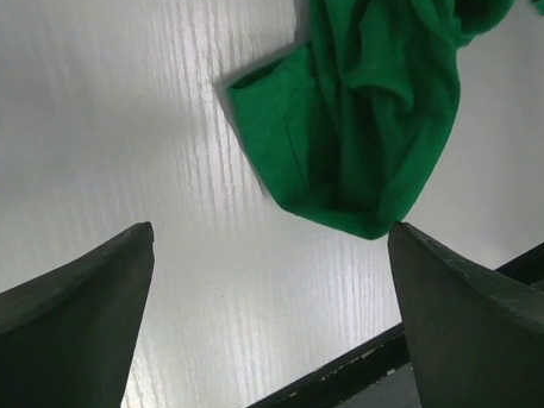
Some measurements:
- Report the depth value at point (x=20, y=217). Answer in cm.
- 16.4 cm
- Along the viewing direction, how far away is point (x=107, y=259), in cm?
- 10.9 cm
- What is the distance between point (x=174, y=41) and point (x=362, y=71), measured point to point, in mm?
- 75 mm
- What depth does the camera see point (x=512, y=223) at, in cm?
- 33.5 cm
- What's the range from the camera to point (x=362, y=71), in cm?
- 18.3 cm
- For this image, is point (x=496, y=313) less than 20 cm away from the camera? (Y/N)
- Y
